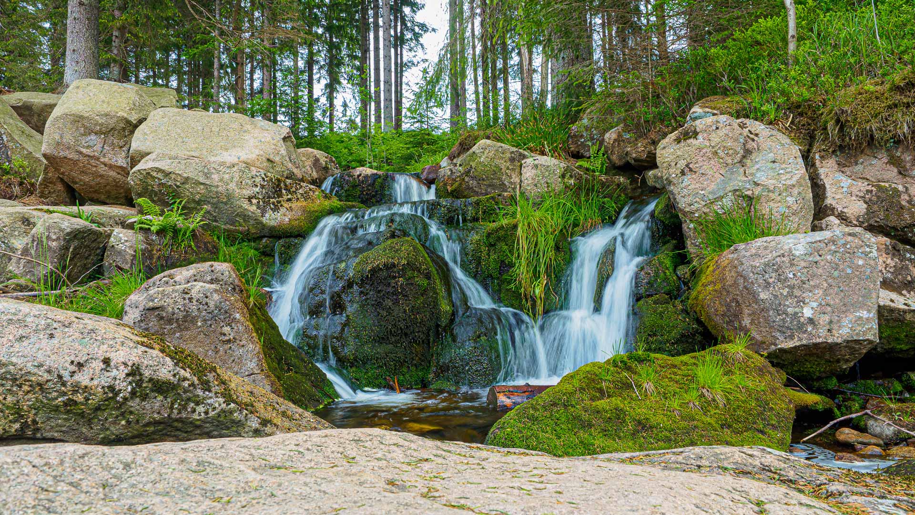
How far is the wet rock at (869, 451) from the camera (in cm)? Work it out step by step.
Endpoints: (857, 451), (884, 451)
Actual size ≈ 18.9 cm
Size in the image = 884 - 857 = 27 px
Focal length ≈ 470 px
Distance from the camera = focal length · actual size / size in the image = 470 · 18.9 / 27 = 329.0 cm
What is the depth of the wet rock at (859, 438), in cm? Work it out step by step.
Endpoints: (834, 435), (882, 440)
Actual size ≈ 35.6 cm
Size in the image = √((882 - 834)² + (440 - 435)²) = 48 px
Distance from the camera = focal length · actual size / size in the image = 470 · 35.6 / 48 = 348.6 cm
